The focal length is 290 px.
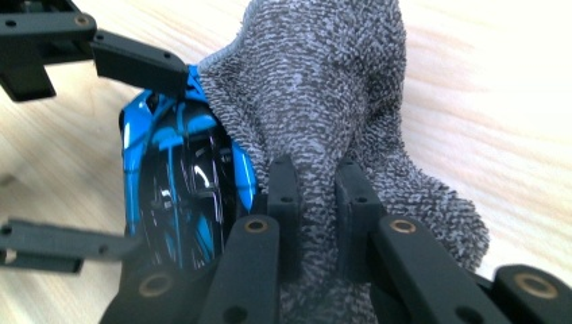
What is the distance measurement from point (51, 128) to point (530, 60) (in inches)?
11.21

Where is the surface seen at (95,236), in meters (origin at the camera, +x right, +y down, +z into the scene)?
(-0.062, 0.024, 0.094)

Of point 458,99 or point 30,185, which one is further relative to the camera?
point 30,185

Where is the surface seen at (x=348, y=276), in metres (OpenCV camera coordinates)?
(0.015, 0.028, 0.071)

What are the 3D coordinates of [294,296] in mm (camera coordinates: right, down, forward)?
(2, 33, 73)

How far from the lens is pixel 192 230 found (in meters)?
0.114

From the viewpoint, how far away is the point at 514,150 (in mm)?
131

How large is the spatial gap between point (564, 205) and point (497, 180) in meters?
0.025

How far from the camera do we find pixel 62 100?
0.202 meters

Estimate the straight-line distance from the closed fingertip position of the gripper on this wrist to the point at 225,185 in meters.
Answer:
0.034

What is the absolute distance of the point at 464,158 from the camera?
134 millimetres

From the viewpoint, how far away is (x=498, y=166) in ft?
0.427

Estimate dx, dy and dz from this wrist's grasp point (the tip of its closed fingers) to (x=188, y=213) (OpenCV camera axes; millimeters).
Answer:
(-47, 14, 3)

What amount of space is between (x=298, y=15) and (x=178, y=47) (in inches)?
5.47

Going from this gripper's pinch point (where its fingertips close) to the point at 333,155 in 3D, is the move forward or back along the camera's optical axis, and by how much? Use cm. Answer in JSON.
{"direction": "back", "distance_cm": 3.3}

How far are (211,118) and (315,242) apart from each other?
0.088 metres

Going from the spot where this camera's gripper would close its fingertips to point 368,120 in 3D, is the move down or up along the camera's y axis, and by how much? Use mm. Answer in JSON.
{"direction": "up", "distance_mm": 21}

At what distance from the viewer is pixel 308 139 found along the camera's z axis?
79 mm

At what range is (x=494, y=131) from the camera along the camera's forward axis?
0.136 metres

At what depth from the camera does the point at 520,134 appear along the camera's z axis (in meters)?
0.134

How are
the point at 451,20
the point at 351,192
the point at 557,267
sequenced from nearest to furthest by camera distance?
the point at 351,192 → the point at 557,267 → the point at 451,20

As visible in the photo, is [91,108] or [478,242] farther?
[91,108]

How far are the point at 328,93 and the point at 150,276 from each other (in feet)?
0.206

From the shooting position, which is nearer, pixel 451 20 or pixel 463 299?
pixel 463 299

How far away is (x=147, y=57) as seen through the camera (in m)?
0.130

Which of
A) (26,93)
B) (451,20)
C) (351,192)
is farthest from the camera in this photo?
(451,20)

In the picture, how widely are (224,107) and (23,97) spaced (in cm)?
10.6
